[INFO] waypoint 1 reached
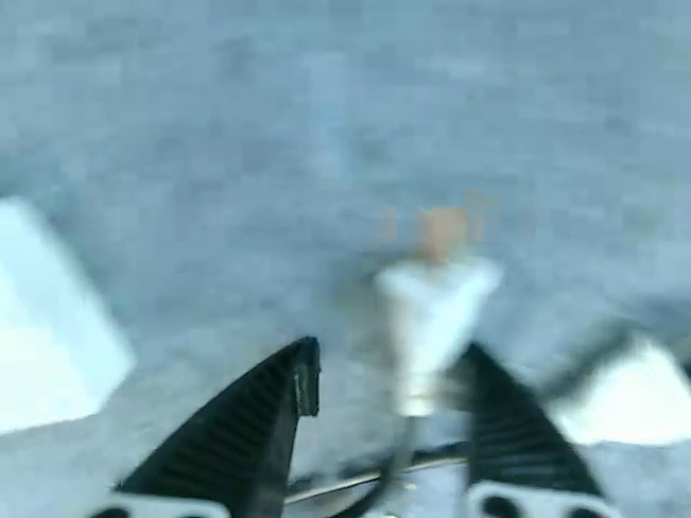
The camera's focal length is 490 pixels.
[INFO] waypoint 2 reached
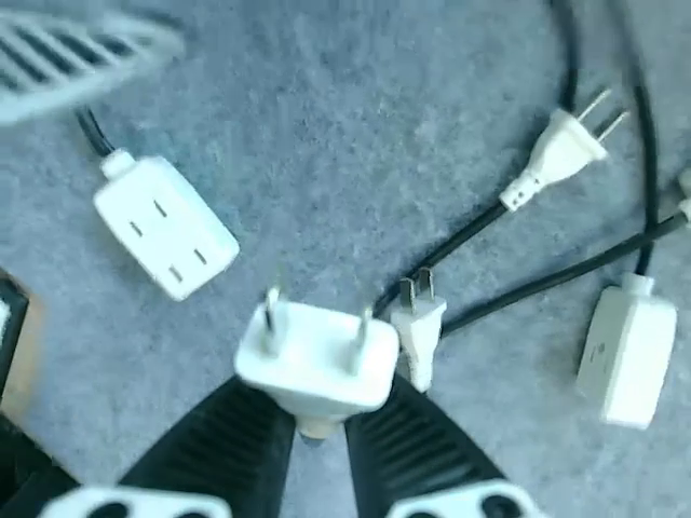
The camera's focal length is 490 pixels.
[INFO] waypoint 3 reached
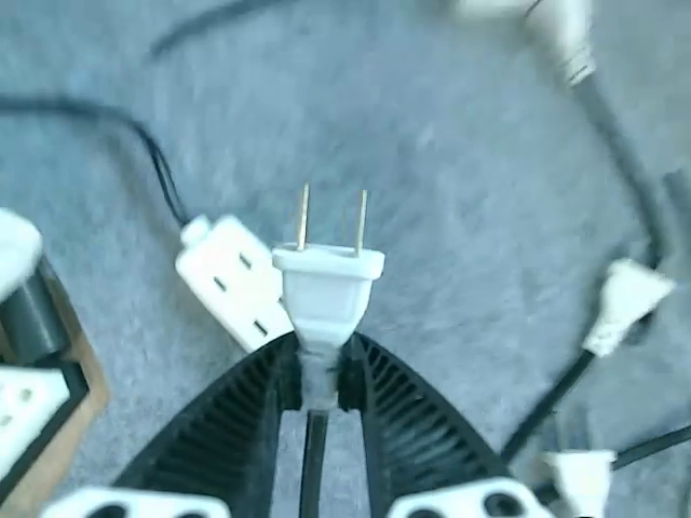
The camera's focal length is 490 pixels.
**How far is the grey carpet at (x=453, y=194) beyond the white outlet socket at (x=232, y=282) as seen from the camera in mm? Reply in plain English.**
32 mm.

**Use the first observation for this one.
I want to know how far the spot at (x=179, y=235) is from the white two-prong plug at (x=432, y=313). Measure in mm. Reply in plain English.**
54 mm or so.

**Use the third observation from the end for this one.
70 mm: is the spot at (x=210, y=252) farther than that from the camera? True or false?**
True.

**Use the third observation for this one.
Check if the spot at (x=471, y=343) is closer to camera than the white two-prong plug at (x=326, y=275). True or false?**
False.

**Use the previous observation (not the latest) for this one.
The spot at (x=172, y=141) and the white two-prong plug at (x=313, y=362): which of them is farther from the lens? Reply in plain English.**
The spot at (x=172, y=141) is deeper.

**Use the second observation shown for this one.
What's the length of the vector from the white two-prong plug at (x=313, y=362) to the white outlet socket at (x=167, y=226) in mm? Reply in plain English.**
Estimated: 107 mm.

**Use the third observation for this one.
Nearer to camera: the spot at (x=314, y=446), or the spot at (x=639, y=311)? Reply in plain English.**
The spot at (x=314, y=446) is nearer.

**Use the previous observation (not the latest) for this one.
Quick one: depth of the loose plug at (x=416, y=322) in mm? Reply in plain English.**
Roughly 191 mm.

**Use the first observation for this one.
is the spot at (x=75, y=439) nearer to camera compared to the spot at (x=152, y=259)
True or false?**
False.

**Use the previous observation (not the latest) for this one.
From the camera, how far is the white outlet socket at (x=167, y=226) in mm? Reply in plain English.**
I'd estimate 178 mm.

